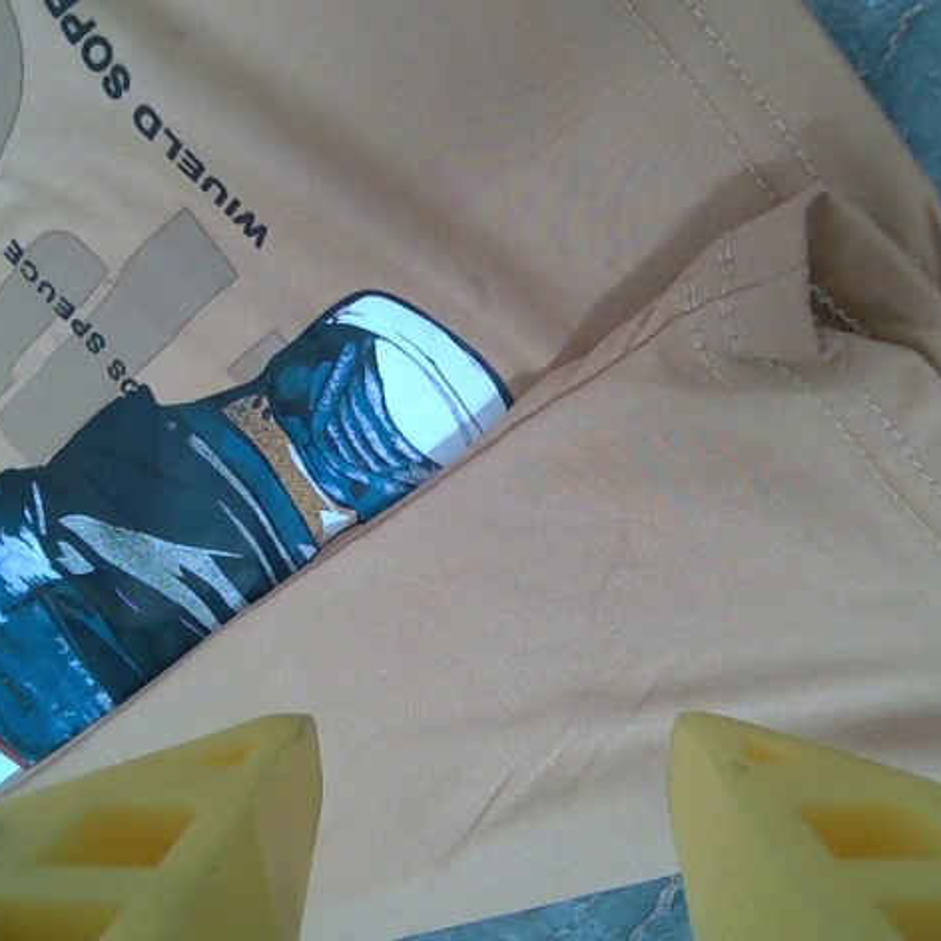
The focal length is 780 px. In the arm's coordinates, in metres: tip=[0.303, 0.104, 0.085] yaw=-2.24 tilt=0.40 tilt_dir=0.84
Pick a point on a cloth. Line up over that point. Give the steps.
Cloth: pixel (786, 491)
Going straight down, the gripper lands at: (630, 498)
Gap right in the image ≈ 0.028 m
Gap up in the image ≈ 0.006 m
Image right, in the arm's axes = (cos(yaw), sin(yaw)) = (cos(-2.24), sin(-2.24)) = (-0.620, -0.784)
Image up, in the arm's axes = (-sin(yaw), cos(yaw)) = (0.784, -0.620)
Move = gap right × image right + gap up × image up = 0.028 × (-0.620, -0.784) + 0.006 × (0.784, -0.620) = (-0.013, -0.026) m
Target = tip + move = (0.303, 0.104) + (-0.013, -0.026) = (0.290, 0.078) m
Length of the move = √((-0.013)² + (-0.026)²) = 0.029 m
Already lined up (within 0.02 m)? 0.029 ≥ 0.02, so no
